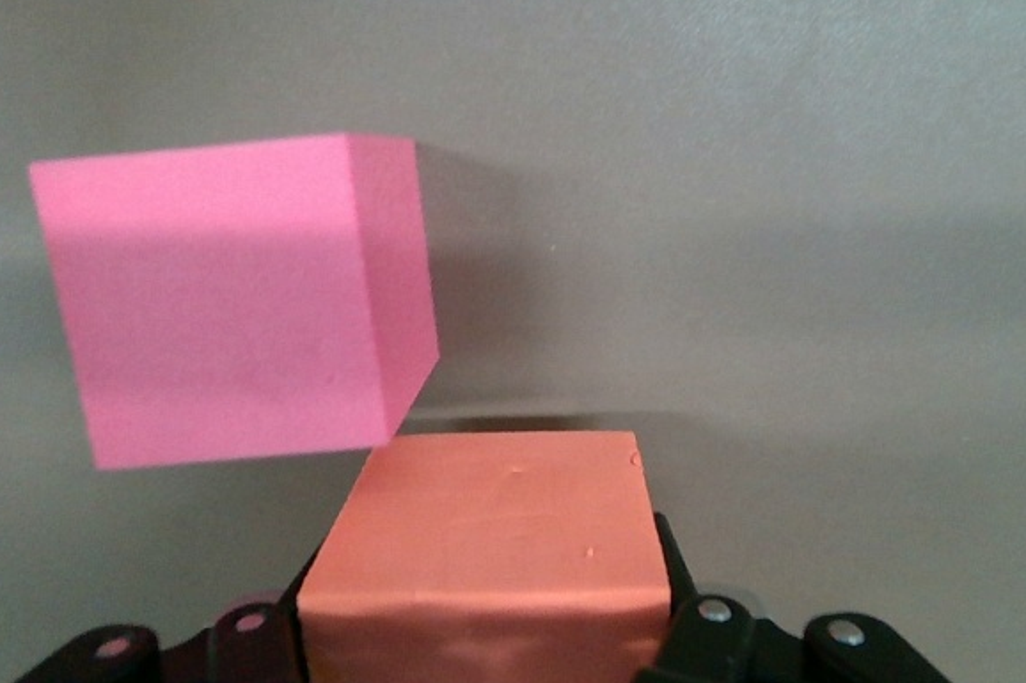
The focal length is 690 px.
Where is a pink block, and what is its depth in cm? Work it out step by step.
Pixel: (245, 297)
Opposite edges: (223, 146), (251, 457)
Apparent size = √((251 - 223)² + (457 - 146)²) = 312 px
Physical size ≈ 6.0 cm
Distance = focal length × physical size / apparent size = 690 × 6.0 / 312 = 13.3 cm
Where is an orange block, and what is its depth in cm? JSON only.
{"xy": [485, 575], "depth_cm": 11.3}
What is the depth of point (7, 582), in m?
0.210
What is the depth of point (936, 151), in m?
0.179
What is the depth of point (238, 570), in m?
0.207
